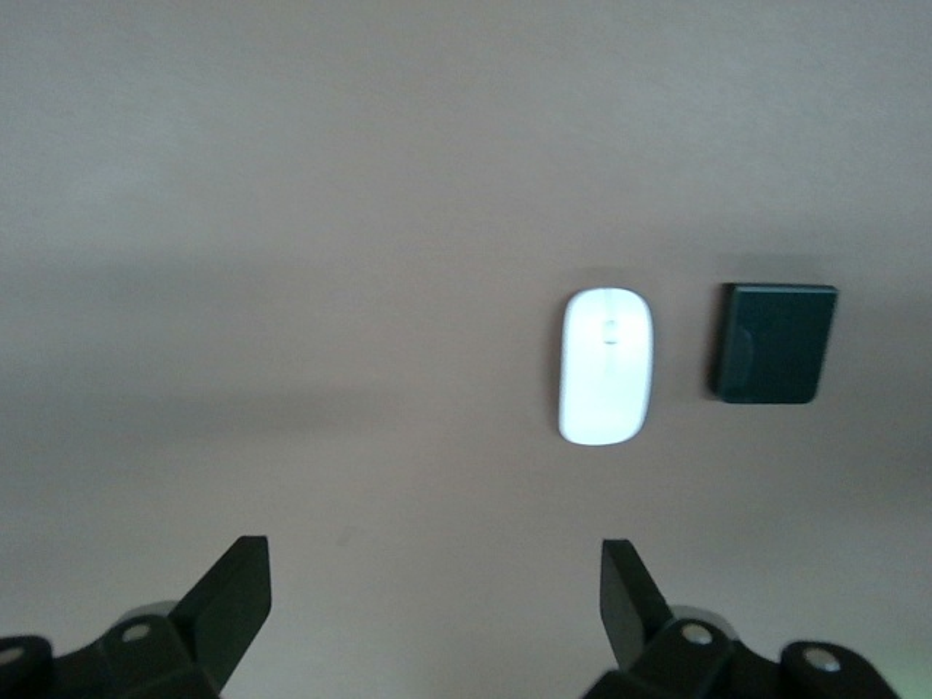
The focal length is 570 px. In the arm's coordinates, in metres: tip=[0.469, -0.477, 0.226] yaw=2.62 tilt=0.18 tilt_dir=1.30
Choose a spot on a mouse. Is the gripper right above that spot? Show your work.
Mouse: at (606, 363)
Spot straight below the gripper: (439, 358)
Gap right in the image ≈ 0.109 m
Gap up in the image ≈ 0.001 m
Image right, in the arm's axes = (cos(yaw), sin(yaw)) = (cos(2.62), sin(2.62)) = (-0.867, 0.498)
Image up, in the arm's axes = (-sin(yaw), cos(yaw)) = (-0.498, -0.867)
Move = gap right × image right + gap up × image up = 0.109 × (-0.867, 0.498) + 0.001 × (-0.498, -0.867) = (-0.095, 0.053) m
New position = tip + move = (0.469, -0.477) + (-0.095, 0.053) = (0.374, -0.424) m
Length of the move = √((-0.095)² + 0.053²) = 0.109 m
Lined up (within 0.02 m)? 0.109 ≥ 0.02, so no
